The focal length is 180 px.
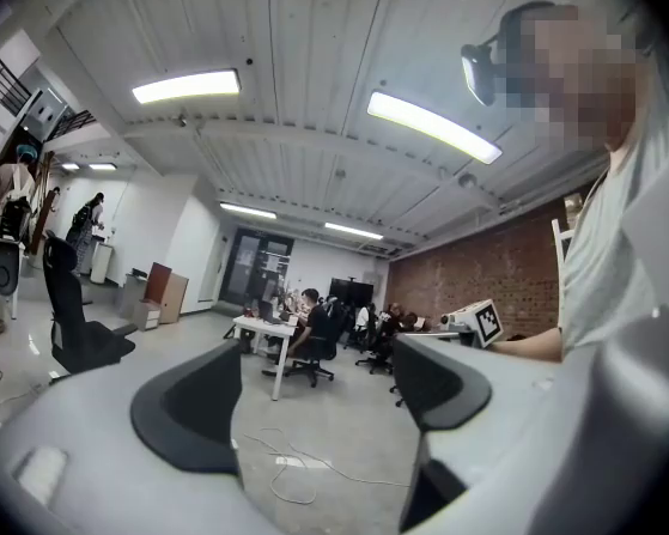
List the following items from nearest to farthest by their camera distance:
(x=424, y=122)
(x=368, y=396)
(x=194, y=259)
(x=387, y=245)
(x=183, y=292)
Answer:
(x=424, y=122) < (x=368, y=396) < (x=183, y=292) < (x=194, y=259) < (x=387, y=245)

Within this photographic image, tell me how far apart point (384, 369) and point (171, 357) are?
3415 millimetres

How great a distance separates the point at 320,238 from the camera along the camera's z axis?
4707 millimetres

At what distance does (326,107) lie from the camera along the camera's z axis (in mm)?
1375

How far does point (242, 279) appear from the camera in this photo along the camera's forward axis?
4.53m

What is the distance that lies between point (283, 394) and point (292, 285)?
3055 mm

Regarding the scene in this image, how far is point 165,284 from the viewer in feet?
7.46

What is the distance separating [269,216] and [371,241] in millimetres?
2560

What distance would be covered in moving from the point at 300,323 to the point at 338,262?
252.9 cm

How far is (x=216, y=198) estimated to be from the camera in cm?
344.0

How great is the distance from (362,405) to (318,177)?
125.16 inches

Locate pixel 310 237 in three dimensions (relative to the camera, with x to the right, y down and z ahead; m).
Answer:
(-0.632, -0.795, 4.672)

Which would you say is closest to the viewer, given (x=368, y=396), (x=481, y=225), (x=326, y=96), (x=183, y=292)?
(x=326, y=96)

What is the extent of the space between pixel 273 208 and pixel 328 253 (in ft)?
6.24

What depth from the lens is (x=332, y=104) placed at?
1338 mm

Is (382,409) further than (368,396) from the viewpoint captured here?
No

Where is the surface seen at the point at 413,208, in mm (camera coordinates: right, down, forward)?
(1424, -1026, 2987)

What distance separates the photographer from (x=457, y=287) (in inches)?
111.24

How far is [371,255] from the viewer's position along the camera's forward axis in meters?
4.99

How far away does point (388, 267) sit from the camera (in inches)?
200.01

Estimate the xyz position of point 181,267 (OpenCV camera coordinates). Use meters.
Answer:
(-3.002, 0.058, 2.842)

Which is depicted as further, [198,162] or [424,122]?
[198,162]

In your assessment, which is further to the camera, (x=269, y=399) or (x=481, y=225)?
(x=481, y=225)
